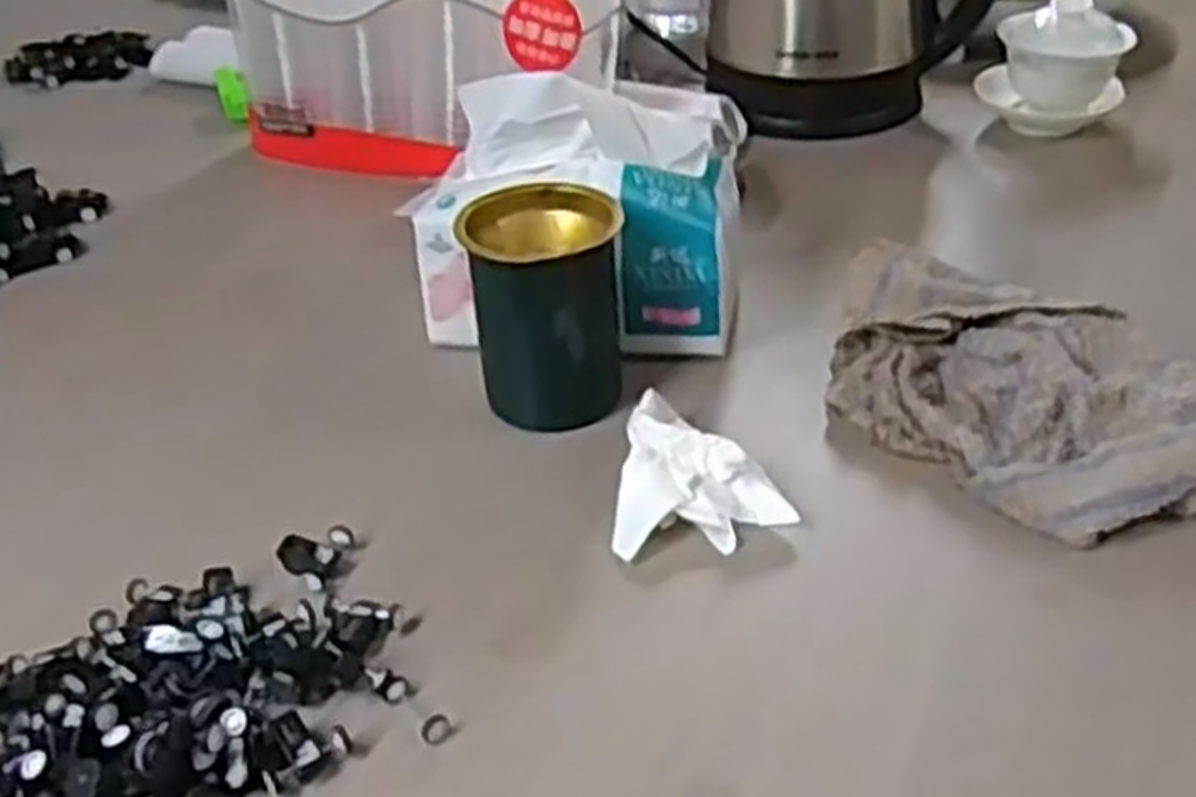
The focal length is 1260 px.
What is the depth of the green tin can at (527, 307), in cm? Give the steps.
Opposite edges: (538, 182), (538, 432)
Physical size ≈ 12.4 cm
Size in pixels = 432 - 182 = 250 px
Distance from the camera = focal length × physical size / size in pixels = 1260 × 12.4 / 250 = 62.5 cm
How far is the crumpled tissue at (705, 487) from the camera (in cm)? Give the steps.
Opposite edges: (613, 517), (800, 517)
Physical size ≈ 8.4 cm
Size in pixels = 800 - 613 = 187 px
Distance from the camera = focal length × physical size / size in pixels = 1260 × 8.4 / 187 = 56.6 cm
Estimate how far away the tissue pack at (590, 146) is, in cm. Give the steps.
Opposite edges: (402, 212), (737, 209)
Physical size ≈ 17.7 cm
Size in pixels = √((737 - 402)² + (212 - 209)²) = 335 px
Distance from the camera = focal length × physical size / size in pixels = 1260 × 17.7 / 335 = 66.6 cm
